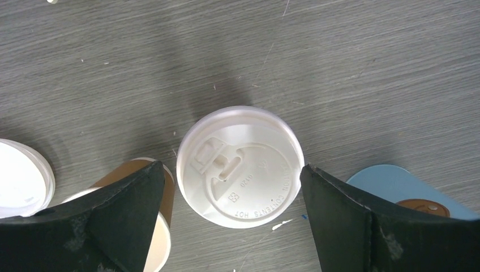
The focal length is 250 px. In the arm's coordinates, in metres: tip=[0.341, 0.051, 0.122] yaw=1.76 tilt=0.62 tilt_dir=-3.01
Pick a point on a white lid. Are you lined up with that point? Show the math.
White lid: at (240, 162)
Where the gripper would land if lowered straight down: (231, 162)
Gap right in the image ≈ 0.006 m
Gap up in the image ≈ 0.000 m
Image right, in the arm's axes = (cos(yaw), sin(yaw)) = (cos(1.76), sin(1.76)) = (-0.188, 0.982)
Image up, in the arm's axes = (-sin(yaw), cos(yaw)) = (-0.982, -0.188)
Move = gap right × image right + gap up × image up = 0.006 × (-0.188, 0.982) + 0.000 × (-0.982, -0.188) = (-0.001, 0.006) m
New position = tip + move = (0.341, 0.051) + (-0.001, 0.006) = (0.340, 0.057) m
Distance to move = √((-0.001)² + 0.006²) = 0.006 m
Lined up (within 0.02 m)? 0.006 < 0.02, so yes
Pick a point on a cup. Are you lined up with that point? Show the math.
Cup: at (161, 245)
Where the gripper would land if lowered straight down: (231, 162)
Gap right in the image ≈ -0.053 m
Gap up in the image ≈ -0.069 m
Image right, in the arm's axes = (cos(yaw), sin(yaw)) = (cos(1.76), sin(1.76)) = (-0.188, 0.982)
Image up, in the arm's axes = (-sin(yaw), cos(yaw)) = (-0.982, -0.188)
Move = gap right × image right + gap up × image up = -0.053 × (-0.188, 0.982) + (-0.069) × (-0.982, -0.188) = (0.078, -0.039) m
New position = tip + move = (0.341, 0.051) + (0.078, -0.039) = (0.419, 0.012) m
Distance to move = √(0.078² + (-0.039)²) = 0.087 m
Lined up (within 0.02 m)? 0.087 ≥ 0.02, so no
